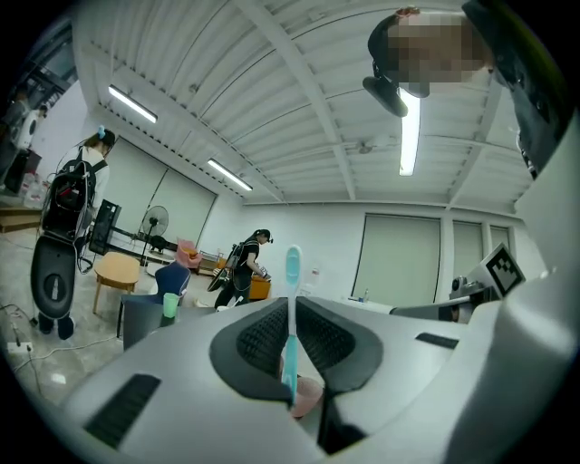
Q1. The point at (339, 331) and the point at (361, 226): how much farther off is the second one?
A1. About 2.68 meters.

Q2. The point at (318, 139) and the point at (211, 297): how much farther off is the second one?
A2. About 0.60 meters.

Q3. The point at (379, 134) and the point at (335, 258): how much farther off is the second one?
A3. About 1.44 meters.

Q4. distance the point at (379, 134) and the point at (361, 226)
A4. About 1.83 meters.

Q5. Is the point at (266, 158) less than 5 meters from the camera?
A5. Yes.

Q6. what is distance between the point at (339, 331) and the point at (211, 297)
A6. About 3.06 meters.

